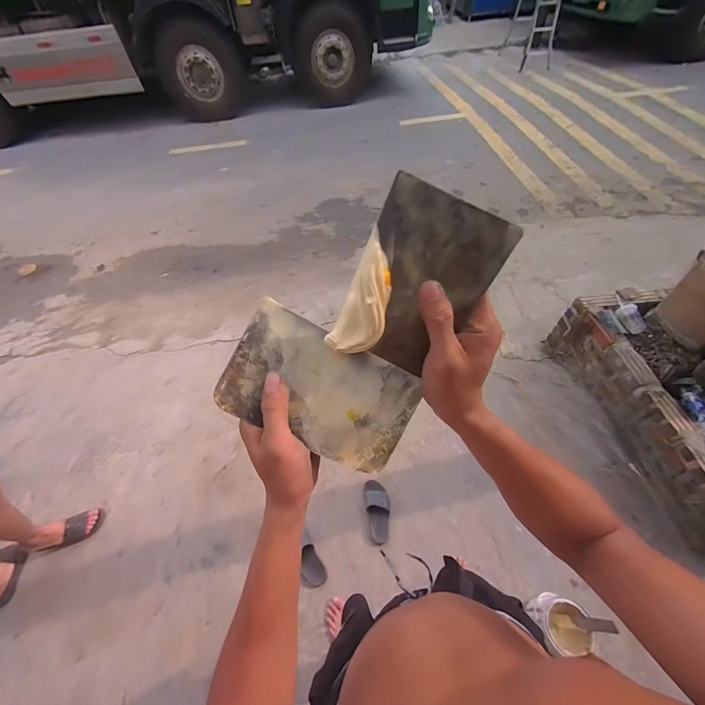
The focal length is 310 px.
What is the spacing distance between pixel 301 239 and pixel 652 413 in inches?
100.94

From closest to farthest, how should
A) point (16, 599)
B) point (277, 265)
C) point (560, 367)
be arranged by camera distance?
point (16, 599)
point (560, 367)
point (277, 265)

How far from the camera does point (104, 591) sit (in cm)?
120.9

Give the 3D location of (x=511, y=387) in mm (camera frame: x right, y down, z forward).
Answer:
(849, 186, 1677)

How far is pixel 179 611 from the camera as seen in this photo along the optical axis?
1162 millimetres

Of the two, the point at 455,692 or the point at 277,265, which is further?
the point at 277,265

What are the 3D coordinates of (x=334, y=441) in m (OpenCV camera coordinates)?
(-0.017, 0.083, 0.293)

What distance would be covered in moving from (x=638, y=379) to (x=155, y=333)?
110.92 inches

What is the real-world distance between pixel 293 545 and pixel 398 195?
1.034 feet

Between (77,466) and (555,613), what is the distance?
2.152 metres

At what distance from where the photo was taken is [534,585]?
1.174 metres

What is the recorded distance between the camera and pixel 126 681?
3.485ft

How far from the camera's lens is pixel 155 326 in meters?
2.318

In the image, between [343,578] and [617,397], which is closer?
[343,578]

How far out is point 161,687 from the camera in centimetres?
106.0

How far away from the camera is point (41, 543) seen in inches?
49.49

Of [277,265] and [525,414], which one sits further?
[277,265]

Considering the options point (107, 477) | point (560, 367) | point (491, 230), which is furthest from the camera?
point (560, 367)

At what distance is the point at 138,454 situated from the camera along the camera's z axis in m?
1.572

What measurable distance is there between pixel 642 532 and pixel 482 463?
160.5 centimetres

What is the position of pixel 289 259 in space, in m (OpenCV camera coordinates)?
(-0.547, -0.805, 2.712)

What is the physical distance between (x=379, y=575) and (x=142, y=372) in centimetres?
176.1

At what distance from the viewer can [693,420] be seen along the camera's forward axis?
124.4 centimetres
